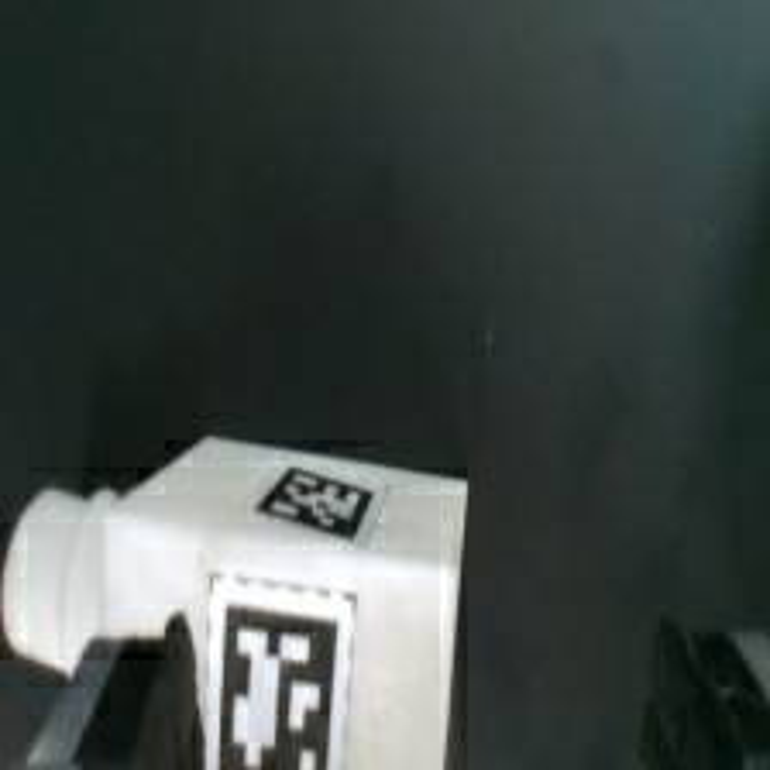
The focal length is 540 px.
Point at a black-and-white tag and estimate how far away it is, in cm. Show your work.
Position in the image: (280, 658)
Opposite edges: (212, 673), (349, 678)
Size in pixels = √((349 - 212)² + (678 - 673)²) = 137 px
Real size ≈ 2.5 cm
Distance from the camera = focal length · real size / size in pixels = 540 · 2.5 / 137 = 9.9 cm
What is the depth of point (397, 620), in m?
0.099
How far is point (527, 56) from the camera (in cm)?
12.4
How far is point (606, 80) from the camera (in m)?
0.125
